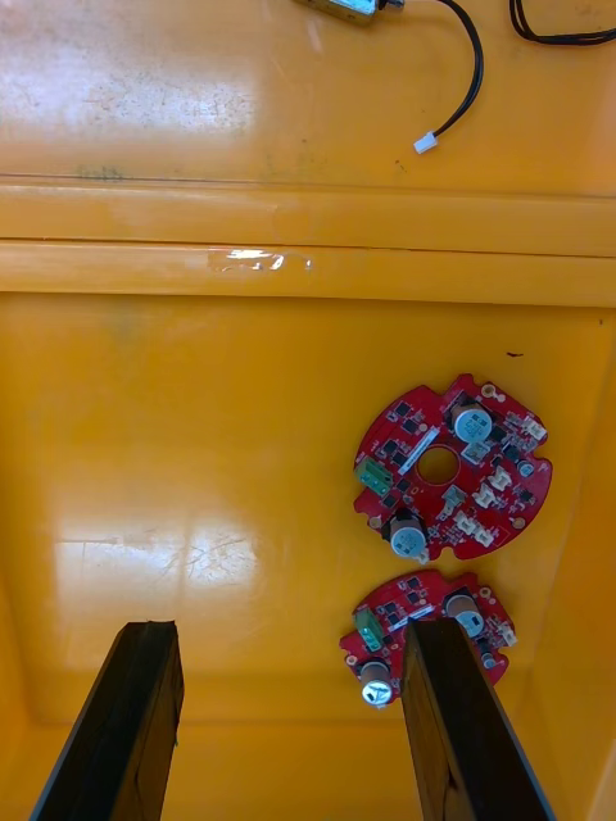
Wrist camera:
Of the circuit board at (497, 482) and the white connector at (429, 141), the one in front from the camera's view is the white connector.
The breadth of the circuit board at (497, 482) is about 90 millimeters.
